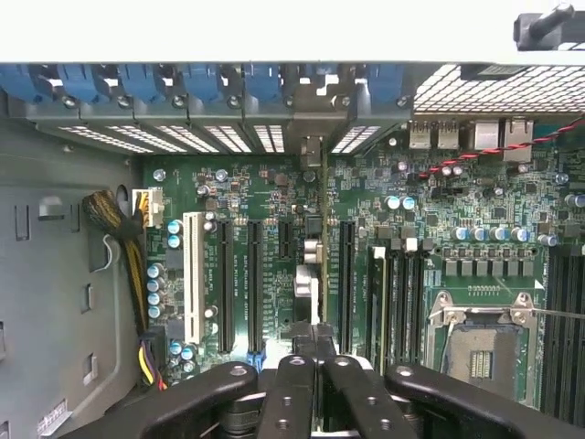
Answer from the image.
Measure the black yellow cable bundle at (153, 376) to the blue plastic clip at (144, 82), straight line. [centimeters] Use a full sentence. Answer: Taking depth into account, the black yellow cable bundle at (153, 376) and the blue plastic clip at (144, 82) are 16.6 centimetres apart.
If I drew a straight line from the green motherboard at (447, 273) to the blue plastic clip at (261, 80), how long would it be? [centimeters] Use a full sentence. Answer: Taking depth into account, the green motherboard at (447, 273) and the blue plastic clip at (261, 80) are 18.3 centimetres apart.
